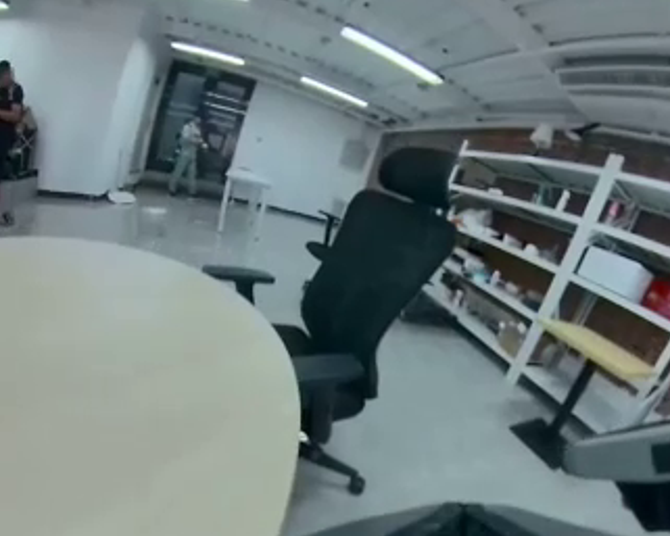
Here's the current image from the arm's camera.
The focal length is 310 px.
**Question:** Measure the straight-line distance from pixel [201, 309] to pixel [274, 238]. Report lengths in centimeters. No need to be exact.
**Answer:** Estimated: 413 centimeters.

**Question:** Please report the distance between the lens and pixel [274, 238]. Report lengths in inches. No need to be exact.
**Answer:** Maybe 180 inches.

